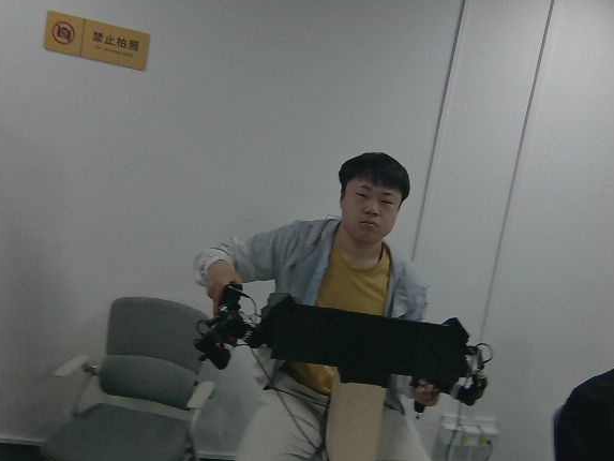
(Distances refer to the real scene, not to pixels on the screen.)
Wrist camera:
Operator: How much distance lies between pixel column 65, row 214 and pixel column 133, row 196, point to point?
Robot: 1.0 feet
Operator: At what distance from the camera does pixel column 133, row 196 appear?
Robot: 7.3 feet
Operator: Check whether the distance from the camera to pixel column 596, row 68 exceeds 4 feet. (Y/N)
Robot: Y
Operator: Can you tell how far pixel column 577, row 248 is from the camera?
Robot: 7.7 feet
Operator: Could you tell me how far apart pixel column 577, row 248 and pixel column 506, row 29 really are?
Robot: 3.5 feet
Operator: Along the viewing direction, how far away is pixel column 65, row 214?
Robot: 7.3 feet
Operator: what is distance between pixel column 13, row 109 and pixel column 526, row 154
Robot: 7.5 feet
